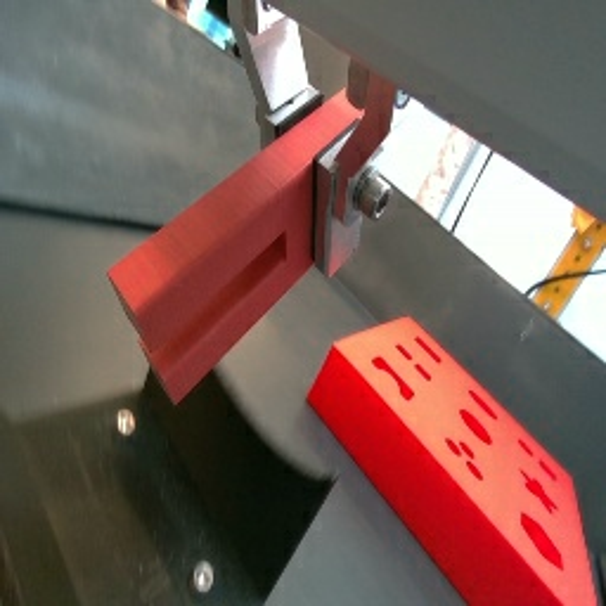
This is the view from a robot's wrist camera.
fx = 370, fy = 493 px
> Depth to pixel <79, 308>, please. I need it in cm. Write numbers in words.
Twenty-six centimetres
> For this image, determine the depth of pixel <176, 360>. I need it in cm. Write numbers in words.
Ten centimetres
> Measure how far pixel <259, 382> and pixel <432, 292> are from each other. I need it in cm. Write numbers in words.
Thirty-four centimetres
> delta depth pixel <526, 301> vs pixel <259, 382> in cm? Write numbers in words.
Nineteen centimetres
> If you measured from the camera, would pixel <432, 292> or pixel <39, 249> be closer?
Pixel <39, 249>
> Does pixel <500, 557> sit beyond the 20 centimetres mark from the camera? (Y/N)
Y
